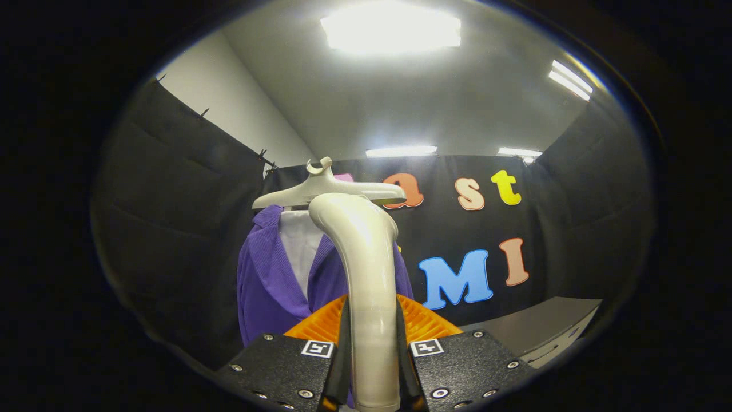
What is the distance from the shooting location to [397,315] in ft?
0.331

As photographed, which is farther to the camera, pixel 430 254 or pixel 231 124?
pixel 231 124

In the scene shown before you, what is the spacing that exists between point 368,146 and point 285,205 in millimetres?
3035

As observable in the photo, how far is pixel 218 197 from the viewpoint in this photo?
75.1 centimetres

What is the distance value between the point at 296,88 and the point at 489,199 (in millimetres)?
2521

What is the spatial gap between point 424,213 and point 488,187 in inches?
18.42

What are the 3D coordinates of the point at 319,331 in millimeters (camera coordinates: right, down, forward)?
(-28, 72, 78)

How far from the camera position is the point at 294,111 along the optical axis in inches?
85.35

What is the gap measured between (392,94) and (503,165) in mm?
1754

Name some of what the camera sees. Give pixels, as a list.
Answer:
- hanger (326, 186)

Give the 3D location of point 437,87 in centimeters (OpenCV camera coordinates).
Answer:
(80.6, -178.6, 171.7)

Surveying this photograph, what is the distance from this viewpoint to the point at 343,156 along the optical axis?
11.331 feet

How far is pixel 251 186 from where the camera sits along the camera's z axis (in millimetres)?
1067

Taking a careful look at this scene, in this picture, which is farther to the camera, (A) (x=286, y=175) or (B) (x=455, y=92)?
(B) (x=455, y=92)

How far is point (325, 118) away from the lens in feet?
7.883

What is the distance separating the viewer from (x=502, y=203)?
910mm

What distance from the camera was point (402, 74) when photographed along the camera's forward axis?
1.566 m

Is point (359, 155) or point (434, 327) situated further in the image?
point (359, 155)
